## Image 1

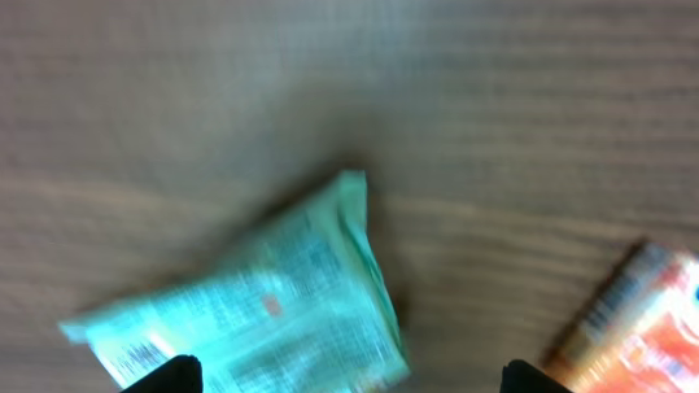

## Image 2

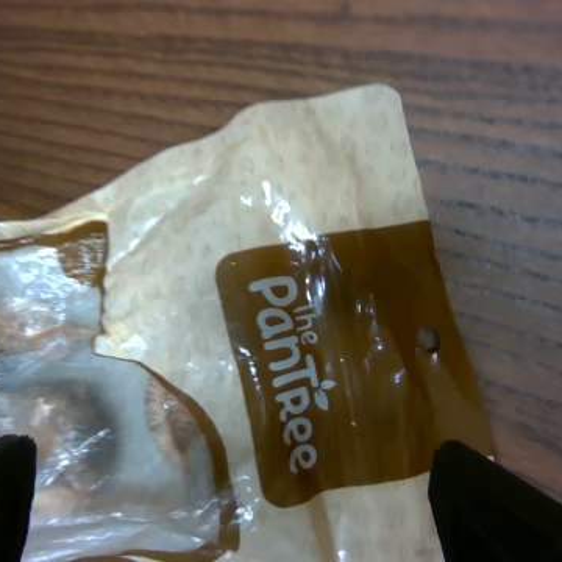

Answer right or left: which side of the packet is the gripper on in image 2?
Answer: right
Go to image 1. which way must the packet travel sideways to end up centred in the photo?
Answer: left
